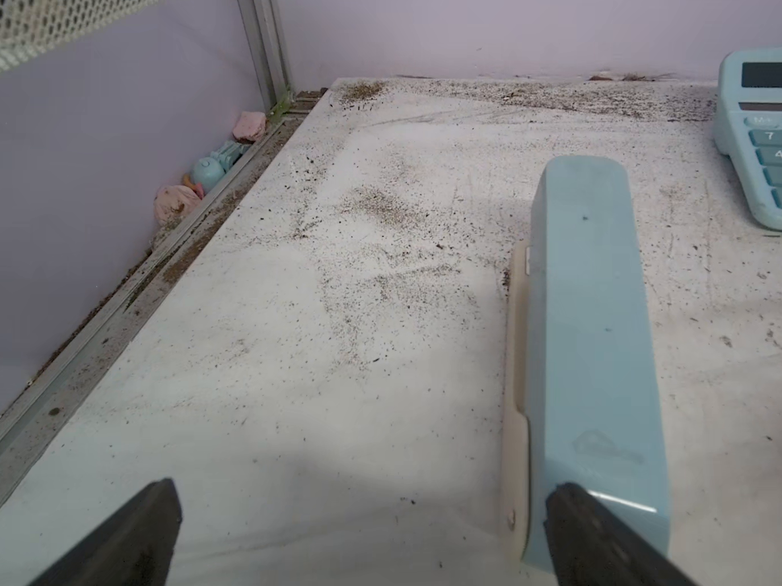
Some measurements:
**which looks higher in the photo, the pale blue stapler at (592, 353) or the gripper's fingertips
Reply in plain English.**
The pale blue stapler at (592, 353) is higher in the photo.

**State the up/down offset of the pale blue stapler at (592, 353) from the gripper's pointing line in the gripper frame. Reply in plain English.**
For the arm to point straight at the pale blue stapler at (592, 353), its up/down shift in the gripper's own frame is 17 mm up.

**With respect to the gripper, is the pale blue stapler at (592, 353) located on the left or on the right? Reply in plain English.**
For alignment with the pale blue stapler at (592, 353), the direction of travel is right.

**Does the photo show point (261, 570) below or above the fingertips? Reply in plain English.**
In the photo, point (261, 570) is below the fingertips.

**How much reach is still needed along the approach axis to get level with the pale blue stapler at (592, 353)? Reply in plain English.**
The approach-axis offset between the TCP and the pale blue stapler at (592, 353) is 36 mm.

